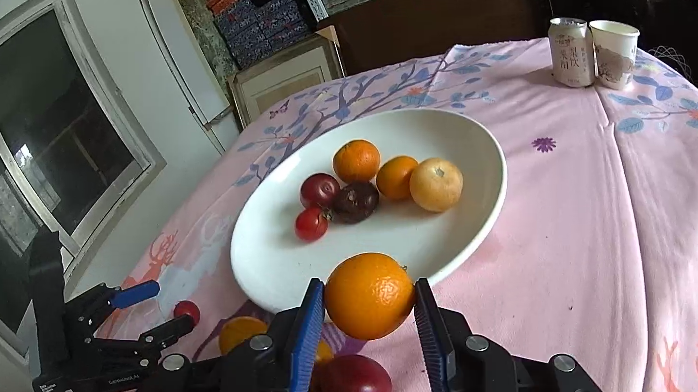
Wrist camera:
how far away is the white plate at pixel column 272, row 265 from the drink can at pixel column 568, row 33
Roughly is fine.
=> About 43 centimetres apart.
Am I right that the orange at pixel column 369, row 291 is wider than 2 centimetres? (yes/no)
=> Yes
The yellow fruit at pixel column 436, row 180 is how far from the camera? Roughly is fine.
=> 22 centimetres or so.
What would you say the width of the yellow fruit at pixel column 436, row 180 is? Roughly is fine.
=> Best guess: 4 centimetres.
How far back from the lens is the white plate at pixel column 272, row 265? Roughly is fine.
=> It's about 25 centimetres away.
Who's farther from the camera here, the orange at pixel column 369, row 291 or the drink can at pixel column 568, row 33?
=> the drink can
